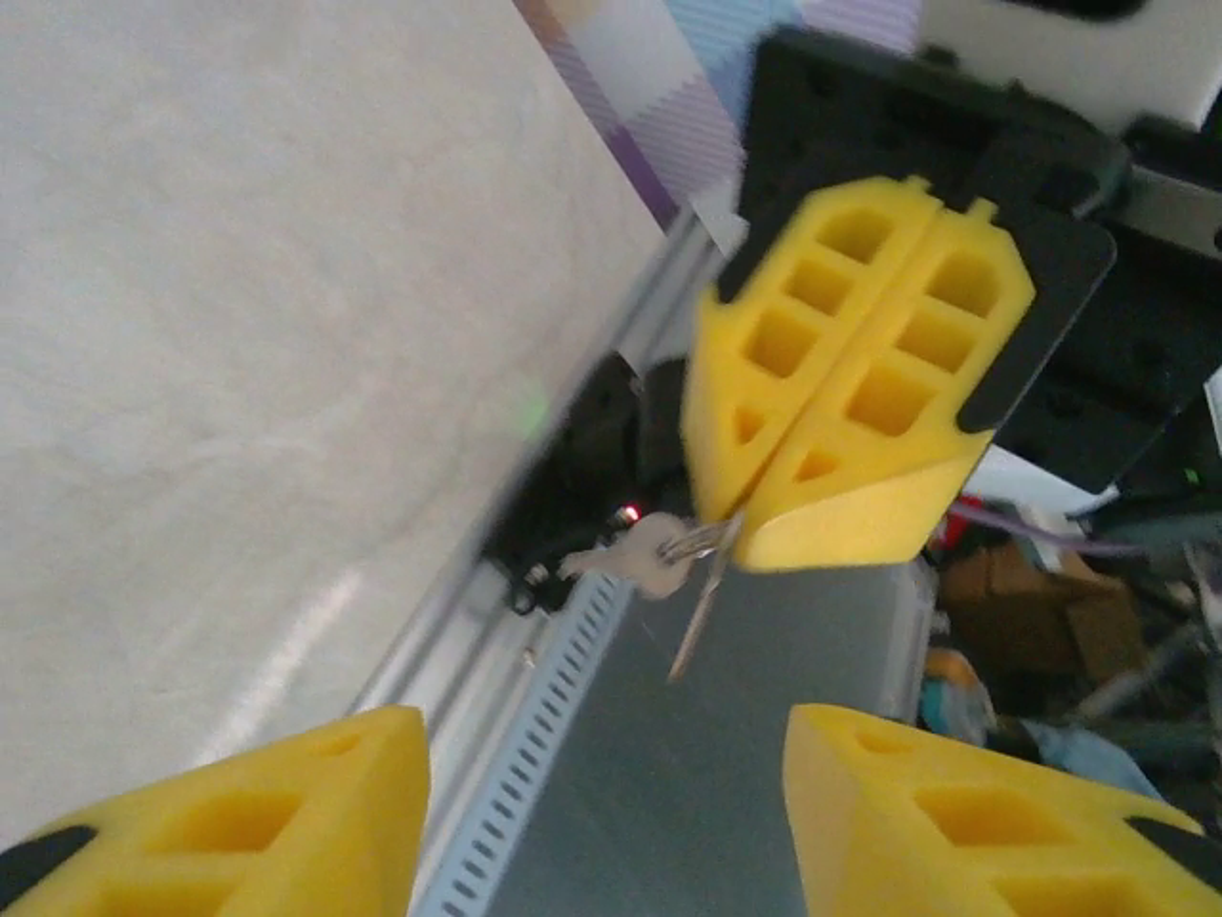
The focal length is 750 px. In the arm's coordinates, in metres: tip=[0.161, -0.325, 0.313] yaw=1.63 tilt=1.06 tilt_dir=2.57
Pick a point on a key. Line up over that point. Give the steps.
Key: pixel (640, 554)
Where the gripper would land: (46, 725)
Gap right in the image ≈ 0.026 m
Gap up in the image ≈ 0.030 m
Image right, in the arm's axes = (cos(yaw), sin(yaw)) = (cos(1.63), sin(1.63)) = (-0.059, 0.998)
Image up, in the arm's axes = (-sin(yaw), cos(yaw)) = (-0.998, -0.059)
Move = gap right × image right + gap up × image up = 0.026 × (-0.059, 0.998) + 0.030 × (-0.998, -0.059) = (-0.031, 0.024) m
New position = tip + move = (0.161, -0.325) + (-0.031, 0.024) = (0.130, -0.301) m
Length of the move = √((-0.031)² + 0.024²) = 0.039 m
Lined up before the move (within 0.02 m)? 0.039 ≥ 0.02, so no
